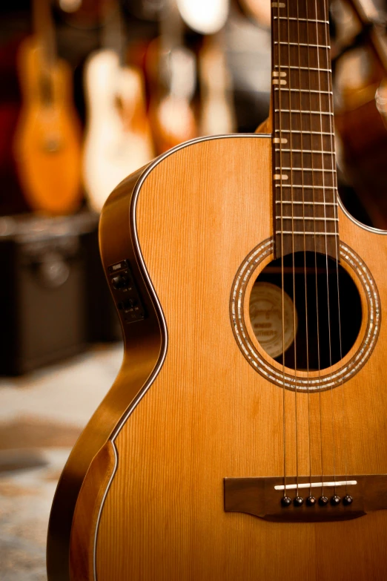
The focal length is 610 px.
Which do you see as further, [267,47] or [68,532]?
[267,47]

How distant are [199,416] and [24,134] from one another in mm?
2540

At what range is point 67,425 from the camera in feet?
6.40

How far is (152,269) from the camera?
2.54 feet

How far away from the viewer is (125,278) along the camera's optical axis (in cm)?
81

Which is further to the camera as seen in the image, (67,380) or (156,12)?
(156,12)

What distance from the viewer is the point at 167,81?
133 inches

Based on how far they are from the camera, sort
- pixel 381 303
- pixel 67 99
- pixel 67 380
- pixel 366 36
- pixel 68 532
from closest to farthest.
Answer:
pixel 68 532, pixel 381 303, pixel 366 36, pixel 67 380, pixel 67 99

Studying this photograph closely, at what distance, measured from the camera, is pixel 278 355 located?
3.14 feet

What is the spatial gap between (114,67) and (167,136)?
1.47 ft

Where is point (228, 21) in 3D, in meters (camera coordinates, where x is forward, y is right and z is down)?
(3.45, 0.20, -1.51)

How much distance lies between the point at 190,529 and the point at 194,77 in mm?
3122

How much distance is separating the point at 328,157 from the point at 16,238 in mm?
2018

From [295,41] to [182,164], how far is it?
273 millimetres

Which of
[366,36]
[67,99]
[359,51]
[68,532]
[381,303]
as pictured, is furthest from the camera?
[67,99]

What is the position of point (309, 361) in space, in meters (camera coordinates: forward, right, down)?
(0.99, 0.19, 0.11)

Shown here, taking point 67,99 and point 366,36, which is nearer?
point 366,36

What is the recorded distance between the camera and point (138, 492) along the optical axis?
72cm

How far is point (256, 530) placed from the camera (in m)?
0.76

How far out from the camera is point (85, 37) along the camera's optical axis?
338 cm

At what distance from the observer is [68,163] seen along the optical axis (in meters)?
3.08

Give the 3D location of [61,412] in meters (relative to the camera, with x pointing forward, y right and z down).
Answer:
(2.11, -0.46, 0.42)

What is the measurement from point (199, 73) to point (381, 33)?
187 centimetres
